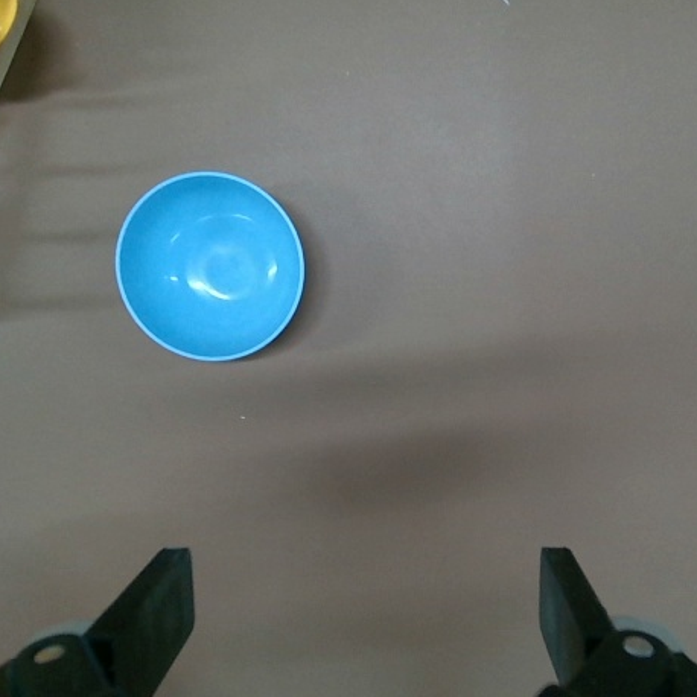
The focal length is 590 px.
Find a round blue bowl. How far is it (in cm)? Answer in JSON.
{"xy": [209, 248], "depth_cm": 45.5}
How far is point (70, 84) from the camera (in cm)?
45.0
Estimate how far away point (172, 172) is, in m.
0.46
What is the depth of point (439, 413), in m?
0.49
